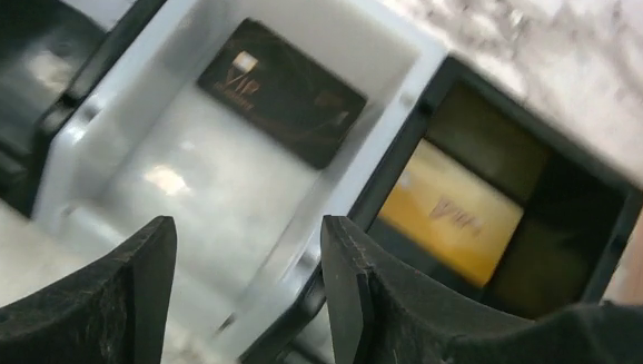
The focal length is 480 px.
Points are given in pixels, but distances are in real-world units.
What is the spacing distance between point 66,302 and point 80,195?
161mm

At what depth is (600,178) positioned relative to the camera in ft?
0.840

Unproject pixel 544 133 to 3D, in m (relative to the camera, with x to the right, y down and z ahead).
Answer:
(0.110, -0.025, 0.251)

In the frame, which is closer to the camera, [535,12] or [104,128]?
[104,128]

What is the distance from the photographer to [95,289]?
0.276 feet

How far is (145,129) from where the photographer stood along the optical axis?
0.857 feet

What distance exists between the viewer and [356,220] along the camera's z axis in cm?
21.2

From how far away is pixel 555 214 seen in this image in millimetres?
288

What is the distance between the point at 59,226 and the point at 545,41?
33.0 cm

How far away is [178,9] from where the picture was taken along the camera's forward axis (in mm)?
209

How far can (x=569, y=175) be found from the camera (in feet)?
0.878

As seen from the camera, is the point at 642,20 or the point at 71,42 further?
the point at 642,20

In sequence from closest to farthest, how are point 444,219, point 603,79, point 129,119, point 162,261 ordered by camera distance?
point 162,261 < point 129,119 < point 444,219 < point 603,79

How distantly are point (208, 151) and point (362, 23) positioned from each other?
11.2 cm

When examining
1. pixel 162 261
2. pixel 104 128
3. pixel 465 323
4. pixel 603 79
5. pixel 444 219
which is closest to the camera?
pixel 465 323

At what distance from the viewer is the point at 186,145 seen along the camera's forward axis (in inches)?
10.85

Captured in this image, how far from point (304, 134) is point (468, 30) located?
14.1 centimetres

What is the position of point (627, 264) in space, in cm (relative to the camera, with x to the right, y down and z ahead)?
(19.6, 5.3, 33.2)

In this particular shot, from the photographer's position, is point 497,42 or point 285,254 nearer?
point 285,254

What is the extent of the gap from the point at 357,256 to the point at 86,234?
0.159 meters

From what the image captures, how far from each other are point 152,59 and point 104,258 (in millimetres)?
126

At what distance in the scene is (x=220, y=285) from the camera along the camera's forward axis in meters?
0.269

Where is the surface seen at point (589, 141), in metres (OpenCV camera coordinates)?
(0.178, -0.027, 0.342)
